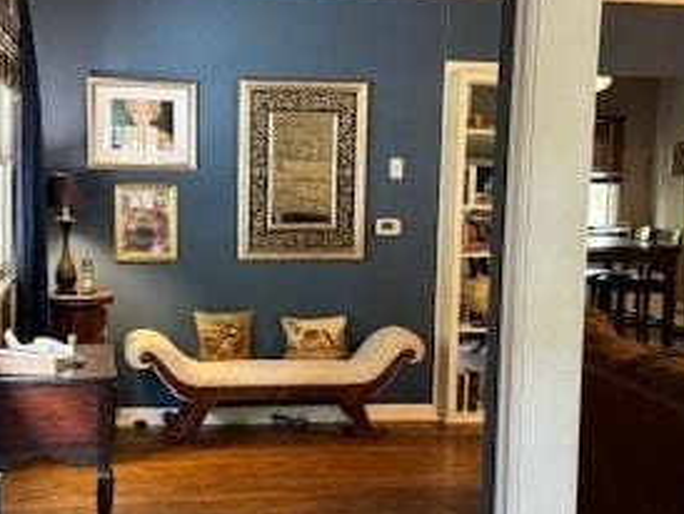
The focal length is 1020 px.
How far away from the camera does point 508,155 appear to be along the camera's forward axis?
2036 millimetres

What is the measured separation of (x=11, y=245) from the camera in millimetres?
4972

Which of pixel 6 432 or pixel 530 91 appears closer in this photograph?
pixel 530 91

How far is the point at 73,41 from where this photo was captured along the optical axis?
18.1 feet

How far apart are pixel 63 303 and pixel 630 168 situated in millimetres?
6770

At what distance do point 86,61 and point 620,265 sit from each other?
549cm

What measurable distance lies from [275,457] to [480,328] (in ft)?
5.82

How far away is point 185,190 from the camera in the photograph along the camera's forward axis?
575 centimetres

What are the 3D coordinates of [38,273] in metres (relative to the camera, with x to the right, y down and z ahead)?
(-1.44, 0.08, 4.81)

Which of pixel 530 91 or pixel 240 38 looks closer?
pixel 530 91

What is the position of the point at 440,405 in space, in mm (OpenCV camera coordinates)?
(587, 890, 6108)

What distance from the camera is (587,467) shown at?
3.76m

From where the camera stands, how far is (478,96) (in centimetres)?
617

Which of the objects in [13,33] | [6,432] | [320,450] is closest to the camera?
[6,432]

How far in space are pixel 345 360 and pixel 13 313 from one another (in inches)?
72.7

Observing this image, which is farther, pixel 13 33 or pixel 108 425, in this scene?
pixel 13 33

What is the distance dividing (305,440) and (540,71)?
154 inches

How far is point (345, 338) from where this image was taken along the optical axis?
5.96 m

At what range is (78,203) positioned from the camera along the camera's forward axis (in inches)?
206

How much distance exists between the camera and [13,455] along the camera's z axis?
3.32 m

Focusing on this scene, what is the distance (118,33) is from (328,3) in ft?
3.88

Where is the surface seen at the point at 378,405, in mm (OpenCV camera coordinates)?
(213, 885, 6067)

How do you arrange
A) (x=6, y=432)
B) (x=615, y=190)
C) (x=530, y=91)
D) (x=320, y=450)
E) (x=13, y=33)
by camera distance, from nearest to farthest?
(x=530, y=91) < (x=6, y=432) < (x=13, y=33) < (x=320, y=450) < (x=615, y=190)
